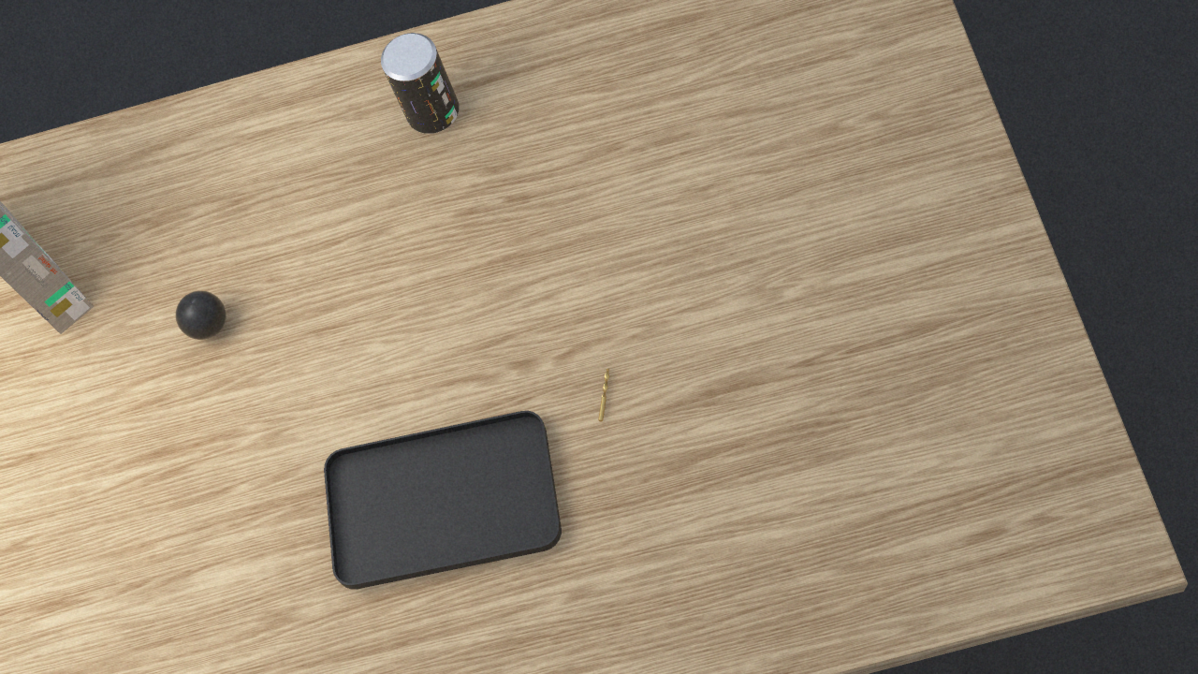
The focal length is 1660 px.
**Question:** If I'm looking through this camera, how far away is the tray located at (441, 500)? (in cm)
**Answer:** 179

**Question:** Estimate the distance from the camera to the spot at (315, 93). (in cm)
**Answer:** 205

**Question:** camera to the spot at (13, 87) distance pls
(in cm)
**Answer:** 298

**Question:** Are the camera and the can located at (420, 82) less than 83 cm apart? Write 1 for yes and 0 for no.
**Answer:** 0

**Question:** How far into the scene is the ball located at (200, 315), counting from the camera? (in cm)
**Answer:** 188

